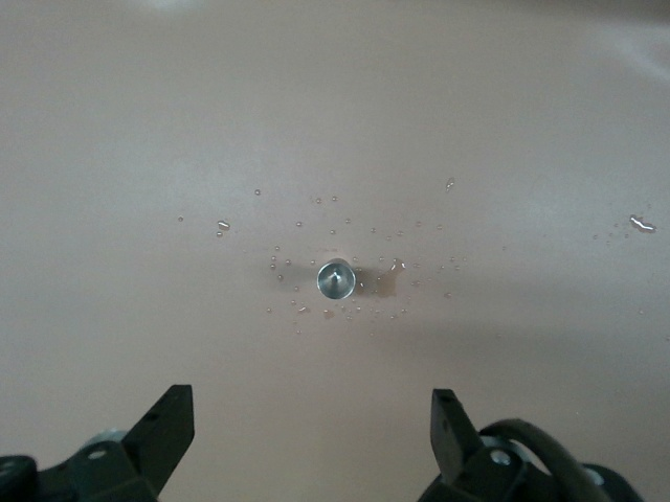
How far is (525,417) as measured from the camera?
0.636 meters

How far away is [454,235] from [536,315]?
0.584 ft

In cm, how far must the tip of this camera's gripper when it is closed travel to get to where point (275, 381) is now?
50.6

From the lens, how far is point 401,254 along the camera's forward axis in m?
0.623

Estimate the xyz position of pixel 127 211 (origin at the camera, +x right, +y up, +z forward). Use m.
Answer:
(-0.329, 0.068, 0.630)

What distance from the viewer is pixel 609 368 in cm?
62.8

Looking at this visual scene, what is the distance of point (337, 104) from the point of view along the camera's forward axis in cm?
61.1

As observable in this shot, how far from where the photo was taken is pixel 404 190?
2.024ft

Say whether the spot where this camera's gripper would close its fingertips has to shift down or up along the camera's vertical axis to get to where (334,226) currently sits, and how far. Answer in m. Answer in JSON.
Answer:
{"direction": "up", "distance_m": 0.107}

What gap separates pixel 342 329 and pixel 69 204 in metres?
0.472

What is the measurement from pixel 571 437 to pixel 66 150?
0.912 metres

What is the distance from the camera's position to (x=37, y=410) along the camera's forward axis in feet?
2.162

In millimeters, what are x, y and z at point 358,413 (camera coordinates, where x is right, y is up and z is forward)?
(32, -252, 643)

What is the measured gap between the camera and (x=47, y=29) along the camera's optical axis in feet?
2.015

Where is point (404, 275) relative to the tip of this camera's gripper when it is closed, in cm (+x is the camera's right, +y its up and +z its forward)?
(11.2, 3.1, 46.1)

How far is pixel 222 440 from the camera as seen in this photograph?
65.4 centimetres

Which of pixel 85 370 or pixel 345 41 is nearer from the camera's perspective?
pixel 345 41

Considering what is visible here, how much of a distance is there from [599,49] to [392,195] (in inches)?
14.62

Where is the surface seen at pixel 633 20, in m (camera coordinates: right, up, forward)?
(0.429, 0.342, 0.586)

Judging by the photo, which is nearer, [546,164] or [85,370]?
[546,164]

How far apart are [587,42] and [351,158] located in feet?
1.273

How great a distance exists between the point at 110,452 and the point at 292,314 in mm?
531

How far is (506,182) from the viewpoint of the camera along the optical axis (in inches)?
24.09

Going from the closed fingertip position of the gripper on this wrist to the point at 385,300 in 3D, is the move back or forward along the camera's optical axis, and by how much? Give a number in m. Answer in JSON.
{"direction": "forward", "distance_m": 0.465}

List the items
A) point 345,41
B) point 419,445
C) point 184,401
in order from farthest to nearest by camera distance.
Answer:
point 419,445 > point 345,41 > point 184,401

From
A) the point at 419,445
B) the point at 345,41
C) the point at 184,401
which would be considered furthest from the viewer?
the point at 419,445

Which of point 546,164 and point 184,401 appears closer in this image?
point 184,401
